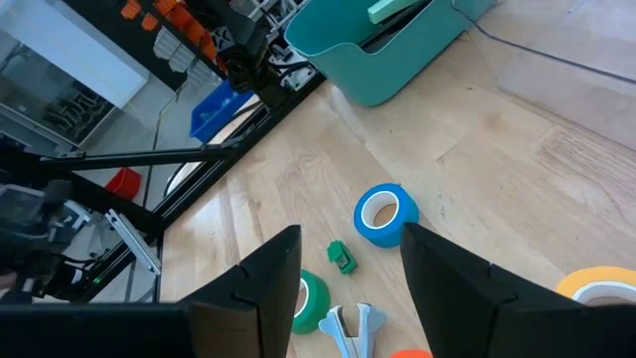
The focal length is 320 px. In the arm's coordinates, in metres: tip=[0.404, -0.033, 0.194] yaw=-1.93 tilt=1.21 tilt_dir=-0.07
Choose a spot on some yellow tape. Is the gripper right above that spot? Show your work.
Yellow tape: at (603, 281)
Spot straight below the gripper: below the image
Offset right in the image ≈ 0.072 m
Offset up in the image ≈ 0.027 m
Image right, in the arm's axes = (cos(yaw), sin(yaw)) = (cos(-1.93), sin(-1.93)) = (-0.352, -0.936)
Image up, in the arm's axes = (-sin(yaw), cos(yaw)) = (0.936, -0.352)
Move = offset right * image right + offset up * image up = 0.072 * (-0.352, -0.936) + 0.027 * (0.936, -0.352) = (0.000, -0.077) m
Goal = tip + move = (0.404, -0.033) + (0.000, -0.077) = (0.404, -0.110) m
Distance to move = sqrt(0.000^2 + (-0.077)^2) = 0.077 m
Lined up (within 0.02 m)? 0.077 >= 0.02, so no
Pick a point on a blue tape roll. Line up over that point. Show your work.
Blue tape roll: at (385, 194)
Spot straight below the gripper: below the image
Offset right in the image ≈ -0.054 m
Offset up in the image ≈ 0.159 m
Image right, in the arm's axes = (cos(yaw), sin(yaw)) = (cos(-1.93), sin(-1.93)) = (-0.352, -0.936)
Image up, in the arm's axes = (-sin(yaw), cos(yaw)) = (0.936, -0.352)
Move = offset right * image right + offset up * image up = -0.054 * (-0.352, -0.936) + 0.159 * (0.936, -0.352) = (0.168, -0.005) m
Goal = tip + move = (0.404, -0.033) + (0.168, -0.005) = (0.572, -0.038) m
Distance to move = sqrt(0.168^2 + (-0.005)^2) = 0.168 m
Lined up to begin with (within 0.02 m)? 0.168 >= 0.02, so no
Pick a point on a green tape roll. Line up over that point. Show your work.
Green tape roll: at (312, 312)
Spot straight below the gripper: below the image
Offset right in the image ≈ -0.152 m
Offset up in the image ≈ 0.060 m
Image right, in the arm's axes = (cos(yaw), sin(yaw)) = (cos(-1.93), sin(-1.93)) = (-0.352, -0.936)
Image up, in the arm's axes = (-sin(yaw), cos(yaw)) = (0.936, -0.352)
Move = offset right * image right + offset up * image up = -0.152 * (-0.352, -0.936) + 0.060 * (0.936, -0.352) = (0.110, 0.121) m
Goal = tip + move = (0.404, -0.033) + (0.110, 0.121) = (0.514, 0.088) m
Distance to move = sqrt(0.110^2 + 0.121^2) = 0.164 m
Lined up to begin with (within 0.02 m)? 0.164 >= 0.02, so no
